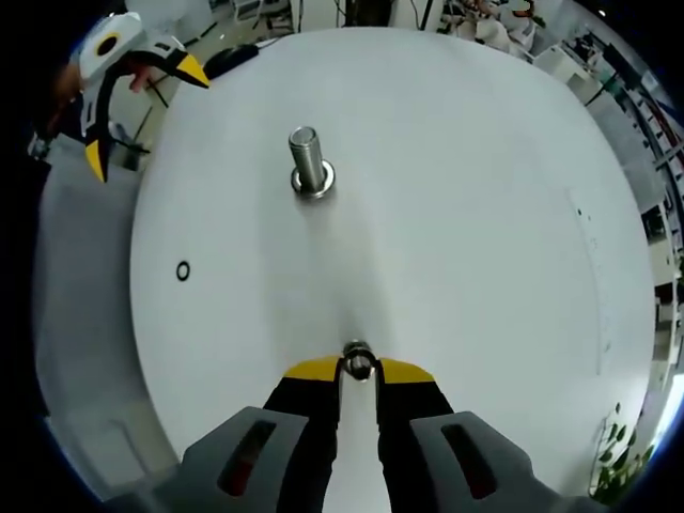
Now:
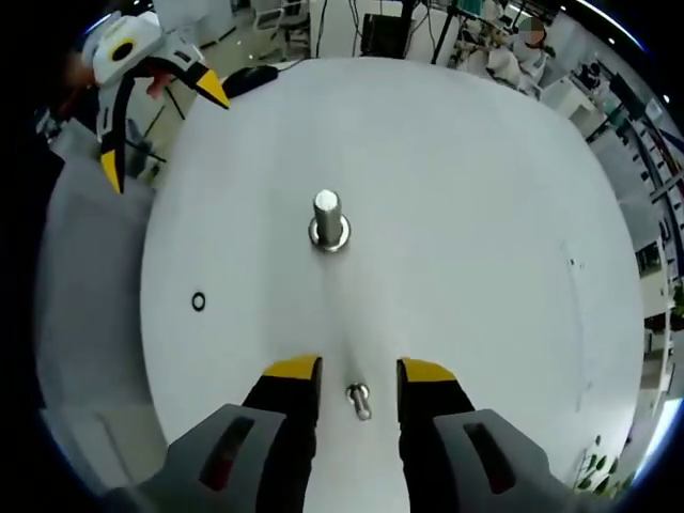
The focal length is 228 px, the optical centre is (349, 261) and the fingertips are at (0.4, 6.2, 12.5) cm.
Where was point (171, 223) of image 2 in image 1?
[158, 202]
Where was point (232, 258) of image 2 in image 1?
[216, 222]
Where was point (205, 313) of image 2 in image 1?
[190, 283]
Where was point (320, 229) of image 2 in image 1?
[301, 174]
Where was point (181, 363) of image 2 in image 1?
[169, 343]
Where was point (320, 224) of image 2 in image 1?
[300, 169]
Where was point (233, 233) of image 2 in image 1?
[217, 198]
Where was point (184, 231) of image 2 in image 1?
[170, 206]
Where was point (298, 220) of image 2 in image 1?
[282, 175]
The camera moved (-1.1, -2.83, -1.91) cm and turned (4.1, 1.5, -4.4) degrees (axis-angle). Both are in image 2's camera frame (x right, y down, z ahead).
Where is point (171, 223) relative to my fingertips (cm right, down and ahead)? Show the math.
Same point in image 1: (158, 202)
Lens distortion: too large to triangulate
Estimated depth ~ 20.5 cm
Right of the camera ~ -21.1 cm
Down from the camera ~ -4.4 cm
Offset = (right, down, depth) - fingertips = (-21.1, -4.4, 20.5) - (0.4, 6.2, 12.5) = (-21.5, -10.6, 8.0) cm
If I closed now, would that point be between the fingertips? no
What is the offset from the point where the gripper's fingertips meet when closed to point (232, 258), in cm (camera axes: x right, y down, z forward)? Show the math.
Same point in image 1: (216, 222)
Lens distortion: too large to triangulate
Estimated depth ~ 19.8 cm
Right of the camera ~ -11.3 cm
Down from the camera ~ -0.3 cm
Offset = (right, down, depth) - fingertips = (-11.3, -0.3, 19.8) - (0.4, 6.2, 12.5) = (-11.7, -6.5, 7.3) cm
If I closed now, would that point be between the fingertips? no
